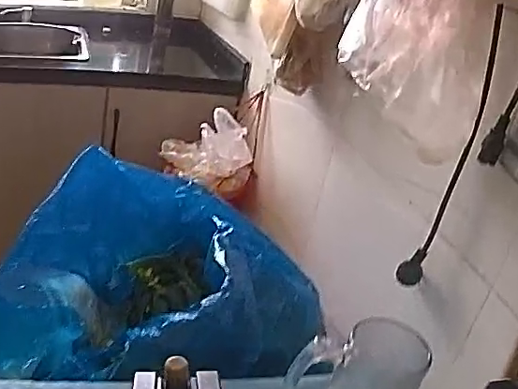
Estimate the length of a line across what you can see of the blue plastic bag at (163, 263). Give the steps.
Physical size ≈ 41.1 cm
Opposite edges: (2, 263), (294, 263)
Size in pixels = 294 - 2 = 292 px
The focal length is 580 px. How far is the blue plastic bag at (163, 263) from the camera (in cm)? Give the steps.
Depth = focal length * physical size / size in pixels = 580 * 41.1 / 292 = 81.6 cm
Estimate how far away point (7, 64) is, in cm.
129.4
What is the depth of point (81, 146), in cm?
141.4
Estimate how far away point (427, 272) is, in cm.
70.6
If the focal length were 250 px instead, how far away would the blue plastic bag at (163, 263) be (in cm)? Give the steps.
Depth = focal length * physical size / size in pixels = 250 * 41.1 / 292 = 35.2 cm
